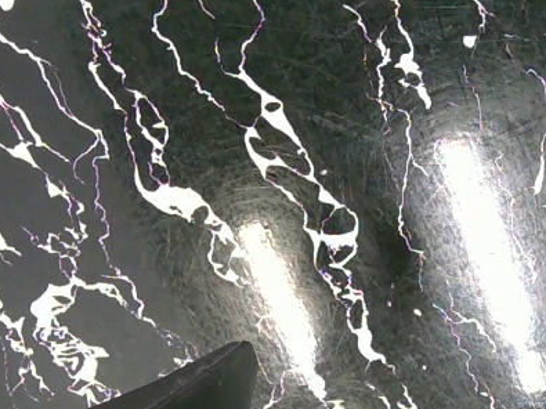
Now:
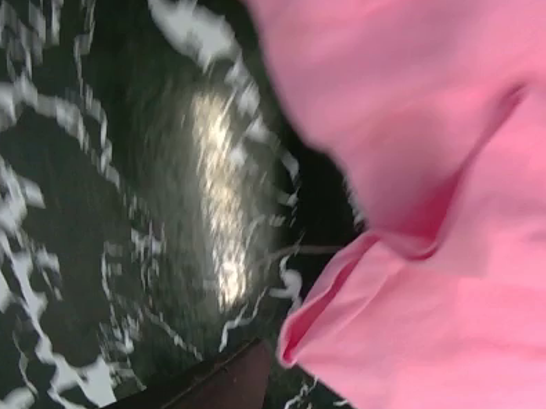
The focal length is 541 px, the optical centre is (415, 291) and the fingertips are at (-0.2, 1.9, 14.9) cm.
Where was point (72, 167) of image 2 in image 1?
[120, 323]
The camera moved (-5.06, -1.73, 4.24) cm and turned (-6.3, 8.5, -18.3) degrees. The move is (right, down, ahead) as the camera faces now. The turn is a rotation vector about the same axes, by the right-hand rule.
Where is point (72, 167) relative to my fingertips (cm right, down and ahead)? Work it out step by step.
In image 1: (120, 323)
Lens distortion: small
With the camera's turn undone = (120, 323) rotated by (6.3, -8.5, 18.3) degrees = (19, 146)
Disparity in x = 19 - 72 = -53 px
Pixels from centre = 19 - 415 = -396 px
Depth = (focal length · move right - pixels from centre · move ahead) / disparity = (541 · (-5.06) - (-396) · 4.24) / (-53) = (-2737.46 - (-1679.04)) / (-53) = -1058.42 / (-53) = 20.0 cm
Right of the camera ≈ -12.9 cm
Down from the camera ≈ -4.6 cm
Offset = (right, down, depth) - fingertips = (-12.9, -4.6, 20.0) - (-0.2, 1.9, 14.9) = (-12.7, -6.5, 5.1) cm
If I closed now, would that point be between the fingertips? no
